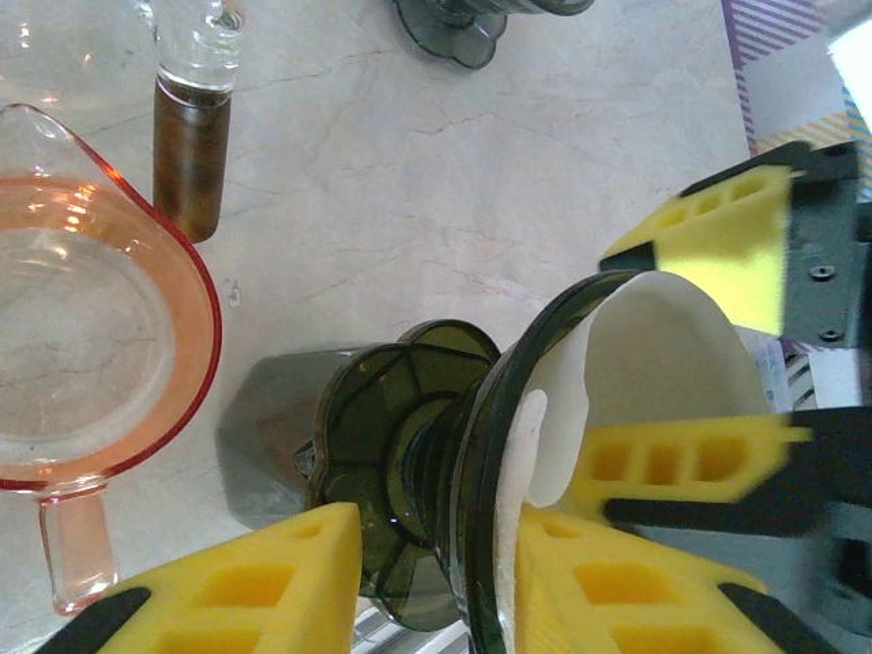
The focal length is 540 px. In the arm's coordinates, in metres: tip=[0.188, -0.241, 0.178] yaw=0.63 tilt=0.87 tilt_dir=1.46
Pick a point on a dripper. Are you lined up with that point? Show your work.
Dripper: at (410, 465)
Where the gripper would land if it went straight down: (432, 531)
Error right in the picture ≈ 0.036 m (as if seen from straight overhead; perspective puts the point's pixel left of the landing spot)
Error up in the picture ≈ 0.005 m
Picture right, in the arm's axes = (cos(yaw), sin(yaw)) = (cos(0.63), sin(0.63)) = (0.808, 0.589)
Picture up, in the arm's axes = (-sin(yaw), cos(yaw)) = (-0.589, 0.808)
Move = error right × picture right + error up × picture up = 0.036 × (0.808, 0.589) + 0.005 × (-0.589, 0.808) = (0.026, 0.025) m
New position = tip + move = (0.188, -0.241) + (0.026, 0.025) = (0.214, -0.216) m
Distance to move = √(0.026² + 0.025²) = 0.036 m
Lined up (within 0.02 m)? 0.036 ≥ 0.02, so no
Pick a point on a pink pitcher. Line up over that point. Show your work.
Pink pitcher: at (82, 342)
Where the gripper would land if it went straight down: (432, 531)
Error right in the picture ≈ -0.039 m
Error up in the picture ≈ 0.047 m
Picture right, in the arm's axes = (cos(yaw), sin(yaw)) = (cos(0.63), sin(0.63)) = (0.808, 0.589)
Picture up, in the arm's axes = (-sin(yaw), cos(yaw)) = (-0.589, 0.808)
Move = error right × picture right + error up × picture up = -0.039 × (0.808, 0.589) + 0.047 × (-0.589, 0.808) = (-0.059, 0.015) m
New position = tip + move = (0.188, -0.241) + (-0.059, 0.015) = (0.129, -0.226) m
Distance to move = √((-0.059)² + 0.015²) = 0.061 m
Lined up before moving (within 0.02 m)? 0.061 ≥ 0.02, so no
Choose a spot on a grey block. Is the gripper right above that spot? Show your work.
Grey block: at (266, 436)
Where the gripper would land if it went straight down: (432, 531)
Error right in the picture ≈ 0.034 m (as if seen from straight overhead; perspective puts the point's pixel left of the landing spot)
Error up in the picture ≈ 0.010 m
Picture right, in the arm's axes = (cos(yaw), sin(yaw)) = (cos(0.63), sin(0.63)) = (0.808, 0.589)
Picture up, in the arm's axes = (-sin(yaw), cos(yaw)) = (-0.589, 0.808)
Move = error right × picture right + error up × picture up = 0.034 × (0.808, 0.589) + 0.010 × (-0.589, 0.808) = (0.022, 0.028) m
New position = tip + move = (0.188, -0.241) + (0.022, 0.028) = (0.210, -0.213) m
Distance to move = √(0.022² + 0.028²) = 0.036 m
Lined up (within 0.02 m)? 0.036 ≥ 0.02, so no
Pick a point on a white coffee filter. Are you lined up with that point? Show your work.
White coffee filter: at (654, 354)
Where the gripper would land if it went straight down: (432, 531)
Error right in the picture ≈ 0.068 m
Error up in the picture ≈ 0.034 m
Picture right, in the arm's axes = (cos(yaw), sin(yaw)) = (cos(0.63), sin(0.63)) = (0.808, 0.589)
Picture up, in the arm's axes = (-sin(yaw), cos(yaw)) = (-0.589, 0.808)
Move = error right × picture right + error up × picture up = 0.068 × (0.808, 0.589) + 0.034 × (-0.589, 0.808) = (0.035, 0.068) m
New position = tip + move = (0.188, -0.241) + (0.035, 0.068) = (0.223, -0.173) m
Distance to move = √(0.035² + 0.068²) = 0.076 m
Lined up (within 0.02 m)? 0.076 ≥ 0.02, so no
